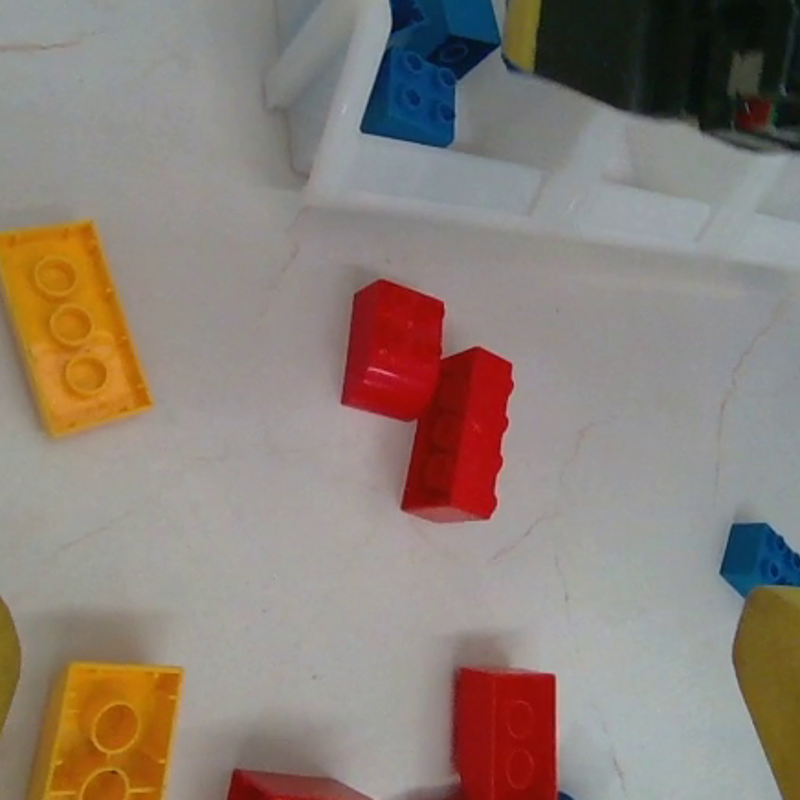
the blue brick at column 758, row 556 from gripper fingertips - 34 centimetres
fingertip-to-red lego at column 395, row 331 lateral offset - right: 1 centimetre
fingertip plane to the red lego at column 395, row 331 - 18 centimetres
